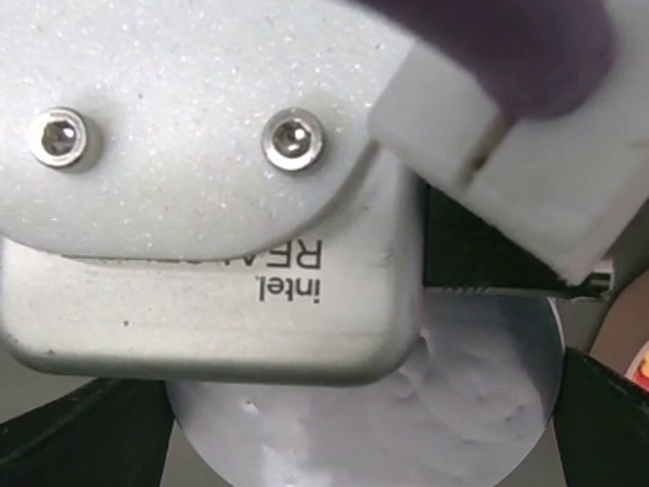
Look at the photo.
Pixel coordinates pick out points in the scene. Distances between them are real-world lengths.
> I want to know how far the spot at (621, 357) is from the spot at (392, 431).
10.6 cm
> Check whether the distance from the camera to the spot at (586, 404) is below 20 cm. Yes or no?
yes
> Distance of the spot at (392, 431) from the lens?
14.2 cm
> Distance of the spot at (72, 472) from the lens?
9.6 cm
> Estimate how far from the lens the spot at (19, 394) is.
28.9 cm
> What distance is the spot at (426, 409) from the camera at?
13.9 cm
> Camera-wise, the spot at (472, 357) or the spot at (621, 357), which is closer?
the spot at (472, 357)
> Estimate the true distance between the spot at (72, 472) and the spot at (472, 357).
7.7 cm
